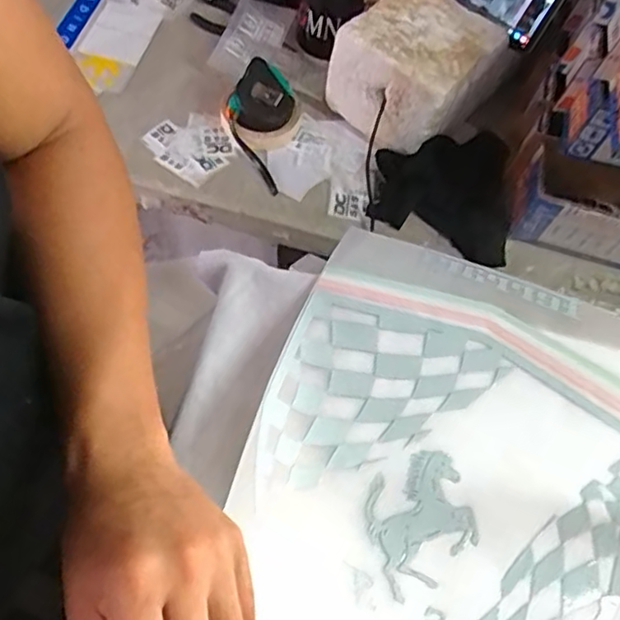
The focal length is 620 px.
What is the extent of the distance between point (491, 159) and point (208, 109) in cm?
33.9

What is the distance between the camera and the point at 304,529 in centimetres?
39.5

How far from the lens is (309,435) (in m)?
0.426

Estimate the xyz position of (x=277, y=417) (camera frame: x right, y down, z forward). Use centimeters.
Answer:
(-2.3, 7.3, 42.0)

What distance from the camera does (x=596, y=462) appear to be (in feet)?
1.503

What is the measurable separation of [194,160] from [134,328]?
1.282 feet

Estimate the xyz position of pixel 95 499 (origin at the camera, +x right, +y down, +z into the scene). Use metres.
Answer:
(-0.101, 0.089, 0.286)

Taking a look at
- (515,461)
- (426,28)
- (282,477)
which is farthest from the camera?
(426,28)

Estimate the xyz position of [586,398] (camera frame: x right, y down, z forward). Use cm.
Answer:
(20.6, 6.6, 48.3)

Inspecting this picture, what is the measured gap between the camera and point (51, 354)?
33.0cm

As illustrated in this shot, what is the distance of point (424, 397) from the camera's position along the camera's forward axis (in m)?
0.463

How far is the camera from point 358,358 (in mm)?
468

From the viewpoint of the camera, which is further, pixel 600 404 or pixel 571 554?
pixel 600 404

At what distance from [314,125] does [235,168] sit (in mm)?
116

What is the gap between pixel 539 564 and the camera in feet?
1.376

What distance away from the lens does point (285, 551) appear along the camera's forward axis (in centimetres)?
38.4

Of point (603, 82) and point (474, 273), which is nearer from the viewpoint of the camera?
point (474, 273)

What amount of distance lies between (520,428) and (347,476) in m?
0.135

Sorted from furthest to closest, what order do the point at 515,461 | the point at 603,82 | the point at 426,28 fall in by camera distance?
1. the point at 426,28
2. the point at 603,82
3. the point at 515,461

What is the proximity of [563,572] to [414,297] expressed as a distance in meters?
0.217

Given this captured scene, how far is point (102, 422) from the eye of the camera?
1.044 ft

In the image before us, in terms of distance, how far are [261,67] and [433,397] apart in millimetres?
446

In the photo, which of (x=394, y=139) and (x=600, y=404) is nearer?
(x=600, y=404)
